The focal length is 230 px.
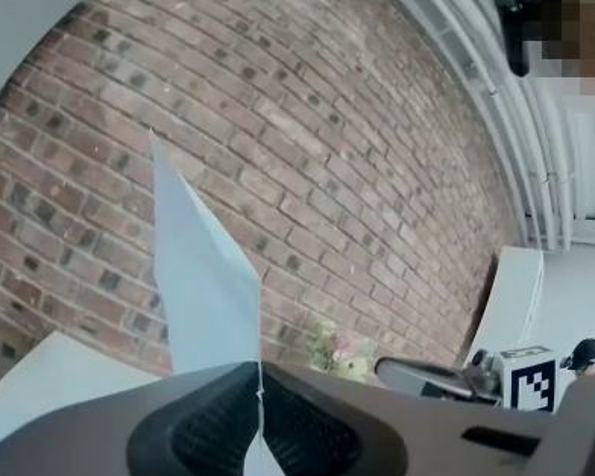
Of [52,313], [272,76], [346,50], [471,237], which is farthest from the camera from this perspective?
[471,237]

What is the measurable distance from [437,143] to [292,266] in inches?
35.87

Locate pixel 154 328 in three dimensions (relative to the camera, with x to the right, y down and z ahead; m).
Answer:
(-0.321, 0.206, 0.435)

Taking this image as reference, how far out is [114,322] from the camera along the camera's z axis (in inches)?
15.37

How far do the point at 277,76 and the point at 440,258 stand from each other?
99.8 centimetres

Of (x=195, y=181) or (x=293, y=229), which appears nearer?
(x=195, y=181)

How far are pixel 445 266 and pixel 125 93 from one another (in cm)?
135.8

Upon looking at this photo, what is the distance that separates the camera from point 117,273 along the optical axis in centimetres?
39.7

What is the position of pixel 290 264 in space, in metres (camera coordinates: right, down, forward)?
(-0.017, 0.070, 0.605)

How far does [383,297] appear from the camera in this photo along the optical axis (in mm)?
812

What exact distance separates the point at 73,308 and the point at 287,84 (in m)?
0.780

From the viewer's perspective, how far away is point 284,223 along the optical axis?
59.1 centimetres

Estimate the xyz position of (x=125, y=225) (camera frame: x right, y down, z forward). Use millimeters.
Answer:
(-361, -32, 404)

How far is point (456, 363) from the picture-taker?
4.185 ft

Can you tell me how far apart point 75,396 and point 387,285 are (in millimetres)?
922

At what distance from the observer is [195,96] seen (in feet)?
1.517

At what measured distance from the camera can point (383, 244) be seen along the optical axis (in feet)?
2.592

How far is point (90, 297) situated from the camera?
365 mm

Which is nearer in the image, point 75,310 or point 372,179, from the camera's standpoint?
point 75,310

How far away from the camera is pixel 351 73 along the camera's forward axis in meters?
0.698

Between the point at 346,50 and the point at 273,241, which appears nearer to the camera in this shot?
the point at 273,241

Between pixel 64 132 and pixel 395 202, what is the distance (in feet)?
3.217

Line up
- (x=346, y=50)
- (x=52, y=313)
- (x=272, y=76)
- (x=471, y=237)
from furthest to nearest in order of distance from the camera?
(x=471, y=237), (x=346, y=50), (x=272, y=76), (x=52, y=313)
